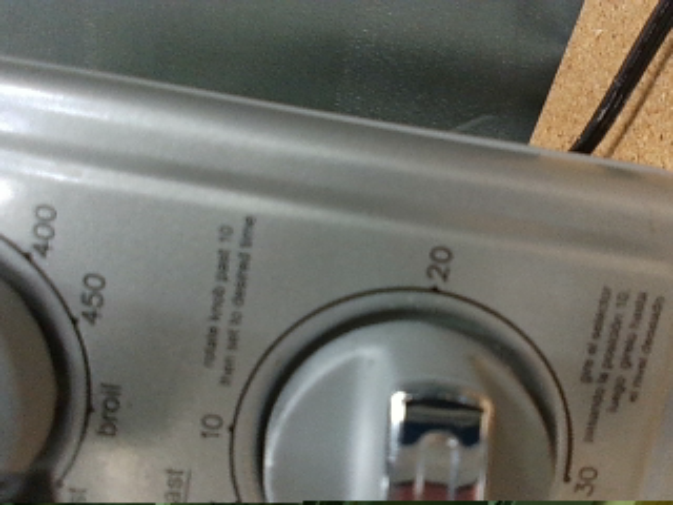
Q: The surface at column 362, row 97 is further than the surface at column 444, row 224 by how much? Answer in centimetres. Reply in plain English.
A: That's about 26.0 cm.
Q: How long would a straight line from the surface at column 444, row 224 to the surface at column 533, row 249 be? Answer in centimetres. Reply in plain English.
A: About 1.1 cm apart.
Q: Would you say the surface at column 358, row 238 lies more than 4 cm from where the camera is? True or false?
A: True.
Q: What's the range from the camera to the surface at column 266, row 463? Answer in centimetres. Reply in plain English.
A: Approximately 7.8 cm.
Q: The surface at column 152, row 369 — depth? Answer in centimetres. Reply in plain English.
A: 7.9 cm.
